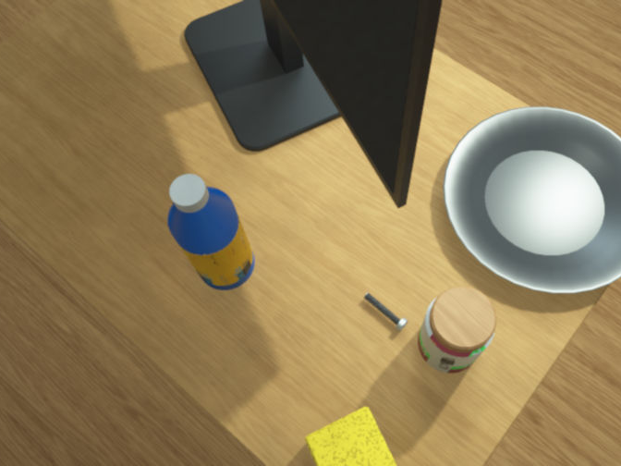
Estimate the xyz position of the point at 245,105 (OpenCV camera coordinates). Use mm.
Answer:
(-78, -153, 737)

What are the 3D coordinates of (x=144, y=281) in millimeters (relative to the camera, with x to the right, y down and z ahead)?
(-178, 52, 664)

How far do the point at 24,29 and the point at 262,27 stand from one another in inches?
12.55

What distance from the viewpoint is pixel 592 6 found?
1837mm

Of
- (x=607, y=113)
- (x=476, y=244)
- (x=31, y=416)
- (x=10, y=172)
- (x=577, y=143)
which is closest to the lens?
(x=476, y=244)

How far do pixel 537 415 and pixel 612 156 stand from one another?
0.878m

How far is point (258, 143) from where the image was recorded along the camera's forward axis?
2.342ft

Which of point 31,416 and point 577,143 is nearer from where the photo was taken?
point 577,143

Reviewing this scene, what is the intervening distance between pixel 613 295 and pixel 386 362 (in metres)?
1.089

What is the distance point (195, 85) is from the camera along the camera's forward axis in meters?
0.766

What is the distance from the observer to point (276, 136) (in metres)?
0.716

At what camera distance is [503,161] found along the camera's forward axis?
0.691m

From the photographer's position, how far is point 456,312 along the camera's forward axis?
0.526m

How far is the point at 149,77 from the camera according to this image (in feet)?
2.544

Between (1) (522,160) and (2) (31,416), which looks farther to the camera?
(2) (31,416)

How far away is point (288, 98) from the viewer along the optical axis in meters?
0.737

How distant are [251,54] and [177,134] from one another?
14.0 centimetres
